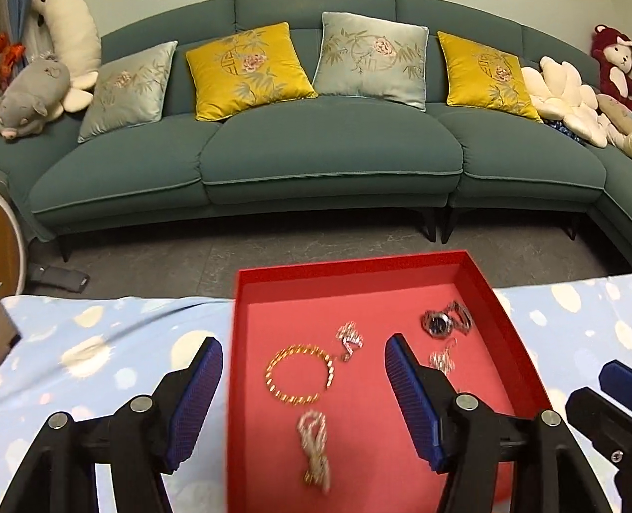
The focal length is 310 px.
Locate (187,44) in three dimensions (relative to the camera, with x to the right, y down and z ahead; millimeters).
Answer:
(-536, -910, 1003)

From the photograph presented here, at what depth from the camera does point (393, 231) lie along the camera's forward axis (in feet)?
3.433

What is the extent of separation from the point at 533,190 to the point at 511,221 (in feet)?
1.165

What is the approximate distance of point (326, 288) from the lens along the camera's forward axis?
0.313 metres

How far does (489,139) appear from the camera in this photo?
2.513 ft

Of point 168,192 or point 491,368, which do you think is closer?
point 491,368

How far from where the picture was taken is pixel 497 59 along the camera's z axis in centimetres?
91.8

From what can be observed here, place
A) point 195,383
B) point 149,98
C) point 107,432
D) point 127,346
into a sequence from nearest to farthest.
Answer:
point 107,432 < point 195,383 < point 127,346 < point 149,98

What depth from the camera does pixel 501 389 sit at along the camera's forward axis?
0.229 meters

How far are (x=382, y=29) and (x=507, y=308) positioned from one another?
3.565 ft

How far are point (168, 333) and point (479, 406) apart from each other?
29.8 centimetres

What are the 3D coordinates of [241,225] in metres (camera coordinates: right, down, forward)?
(-0.267, -0.112, 1.095)

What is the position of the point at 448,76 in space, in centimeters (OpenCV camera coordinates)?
(52.4, -70.4, 98.1)

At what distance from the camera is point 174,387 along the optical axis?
0.081m

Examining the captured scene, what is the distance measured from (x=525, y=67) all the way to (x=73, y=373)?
1.766m

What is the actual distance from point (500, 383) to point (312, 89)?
1.047 m

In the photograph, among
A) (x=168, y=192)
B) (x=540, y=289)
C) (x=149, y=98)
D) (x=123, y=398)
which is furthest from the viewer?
(x=149, y=98)

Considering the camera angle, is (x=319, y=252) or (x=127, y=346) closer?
(x=127, y=346)

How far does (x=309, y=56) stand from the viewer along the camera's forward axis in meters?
1.016

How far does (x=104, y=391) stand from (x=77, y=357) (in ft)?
0.194

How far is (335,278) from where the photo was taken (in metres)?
0.307

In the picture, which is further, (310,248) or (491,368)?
(310,248)

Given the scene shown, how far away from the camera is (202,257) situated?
0.974 metres
